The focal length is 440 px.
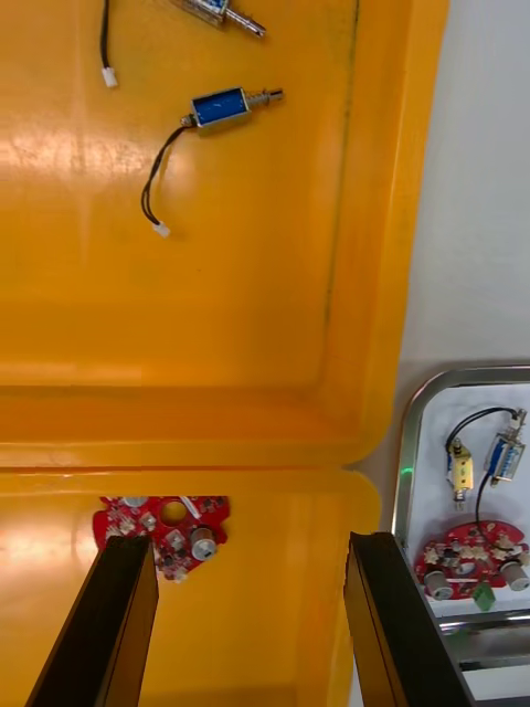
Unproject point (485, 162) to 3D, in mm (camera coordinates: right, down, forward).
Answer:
(146, -114, 272)

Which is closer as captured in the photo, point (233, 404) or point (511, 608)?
point (233, 404)

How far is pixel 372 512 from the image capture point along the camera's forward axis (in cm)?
24.9

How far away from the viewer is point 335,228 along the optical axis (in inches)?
10.63

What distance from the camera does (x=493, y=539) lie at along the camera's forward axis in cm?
32.9

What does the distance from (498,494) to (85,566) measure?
317 mm

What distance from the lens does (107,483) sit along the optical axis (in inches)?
8.90

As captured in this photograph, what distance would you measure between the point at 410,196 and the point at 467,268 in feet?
0.36

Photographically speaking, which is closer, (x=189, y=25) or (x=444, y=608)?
(x=189, y=25)

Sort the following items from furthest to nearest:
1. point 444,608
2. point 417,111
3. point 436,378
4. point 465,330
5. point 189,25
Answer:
point 444,608 → point 465,330 → point 436,378 → point 189,25 → point 417,111

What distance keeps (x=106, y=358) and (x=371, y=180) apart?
0.19m

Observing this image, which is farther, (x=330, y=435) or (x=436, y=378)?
(x=436, y=378)

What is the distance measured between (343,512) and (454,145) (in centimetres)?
23.5

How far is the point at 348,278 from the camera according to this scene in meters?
0.26

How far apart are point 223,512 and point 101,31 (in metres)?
0.30

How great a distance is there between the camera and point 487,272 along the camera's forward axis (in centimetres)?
29.1

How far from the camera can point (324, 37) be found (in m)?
0.24

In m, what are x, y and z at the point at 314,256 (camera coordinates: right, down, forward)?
(0.038, -0.054, 0.273)

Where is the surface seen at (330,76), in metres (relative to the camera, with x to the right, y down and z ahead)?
(0.044, -0.153, 0.247)

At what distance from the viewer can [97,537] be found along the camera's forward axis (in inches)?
11.36

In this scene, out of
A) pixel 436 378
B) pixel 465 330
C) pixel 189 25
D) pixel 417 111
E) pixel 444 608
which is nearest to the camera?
pixel 417 111

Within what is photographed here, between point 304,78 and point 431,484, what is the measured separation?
290 mm

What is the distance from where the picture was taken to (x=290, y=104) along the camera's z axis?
24.9 cm
